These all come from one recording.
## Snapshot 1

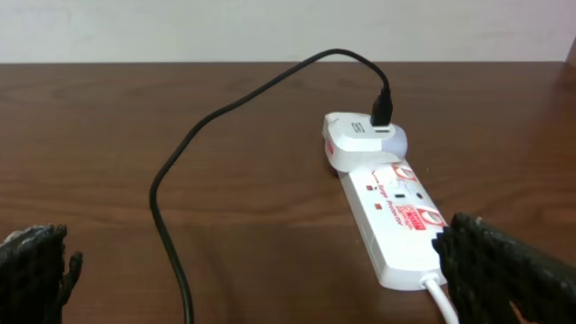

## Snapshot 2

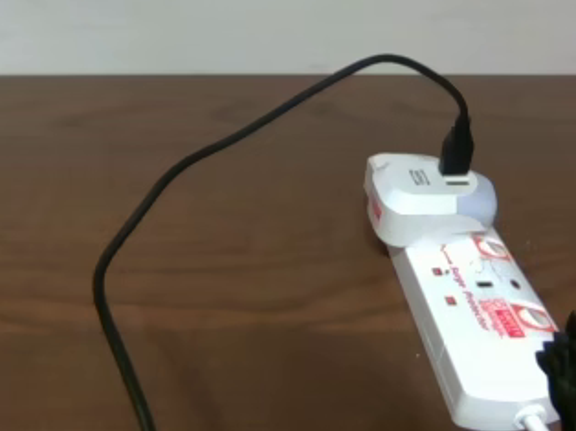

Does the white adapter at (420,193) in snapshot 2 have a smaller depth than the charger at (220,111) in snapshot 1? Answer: yes
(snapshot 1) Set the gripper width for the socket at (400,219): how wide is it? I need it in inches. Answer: 2.6 in
